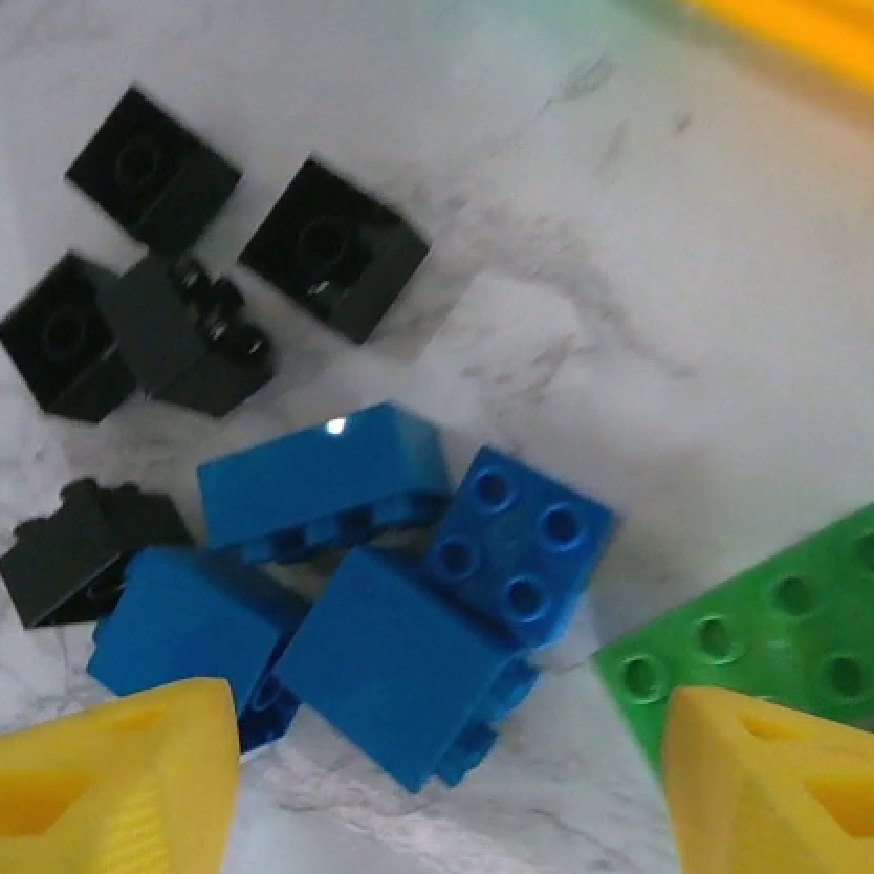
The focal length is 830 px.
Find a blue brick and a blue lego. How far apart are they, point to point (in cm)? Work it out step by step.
Blue brick: pixel (416, 680), depth ≈ 16.0 cm
Blue lego: pixel (355, 476), depth ≈ 17.0 cm
Offset in the image plane ≈ 4.1 cm
Depth offset = 17.0 - 16.0 = 1.0 cm
Distance = √(offset in the image plane² + depth offset²) = √(4.1² + 1.0²) = 4.2 cm
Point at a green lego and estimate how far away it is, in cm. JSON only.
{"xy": [839, 623], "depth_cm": 14.9}
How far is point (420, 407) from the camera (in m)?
0.202
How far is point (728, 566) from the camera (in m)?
0.175
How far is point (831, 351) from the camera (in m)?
0.176
